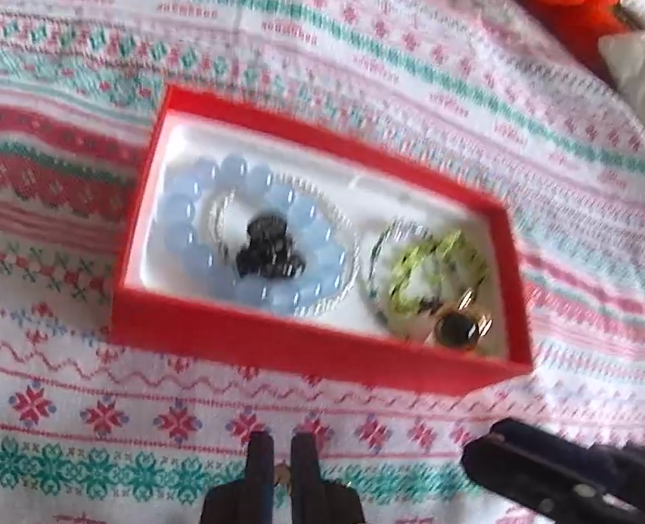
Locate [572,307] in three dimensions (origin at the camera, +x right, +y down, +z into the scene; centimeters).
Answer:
(18.8, 2.8, 31.4)

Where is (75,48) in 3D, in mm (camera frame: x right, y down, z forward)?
(-125, -118, 204)

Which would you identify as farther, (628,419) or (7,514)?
(628,419)

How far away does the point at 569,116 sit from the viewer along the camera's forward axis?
0.42 m

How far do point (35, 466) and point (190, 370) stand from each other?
0.236 ft

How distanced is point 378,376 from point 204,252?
0.304 feet

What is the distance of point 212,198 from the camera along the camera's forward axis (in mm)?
174

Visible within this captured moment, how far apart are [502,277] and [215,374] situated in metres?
0.14

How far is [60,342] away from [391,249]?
0.14 metres

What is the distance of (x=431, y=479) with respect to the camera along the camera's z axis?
0.19m

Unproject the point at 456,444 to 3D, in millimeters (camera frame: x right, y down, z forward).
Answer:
(68, 88, 211)

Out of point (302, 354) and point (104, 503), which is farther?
point (302, 354)

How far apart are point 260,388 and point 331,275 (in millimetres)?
55

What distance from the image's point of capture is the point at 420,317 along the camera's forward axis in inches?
7.60

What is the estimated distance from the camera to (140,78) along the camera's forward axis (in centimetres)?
21.5

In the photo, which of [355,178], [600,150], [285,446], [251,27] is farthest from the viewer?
[600,150]

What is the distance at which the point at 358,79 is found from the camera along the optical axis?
307 millimetres

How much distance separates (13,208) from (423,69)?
1.022ft

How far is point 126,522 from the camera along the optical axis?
134 millimetres

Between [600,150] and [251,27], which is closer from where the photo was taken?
[251,27]

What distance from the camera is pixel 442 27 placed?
14.78 inches

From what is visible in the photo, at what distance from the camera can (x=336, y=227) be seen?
7.82 inches

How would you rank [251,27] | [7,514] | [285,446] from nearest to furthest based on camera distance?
1. [7,514]
2. [285,446]
3. [251,27]
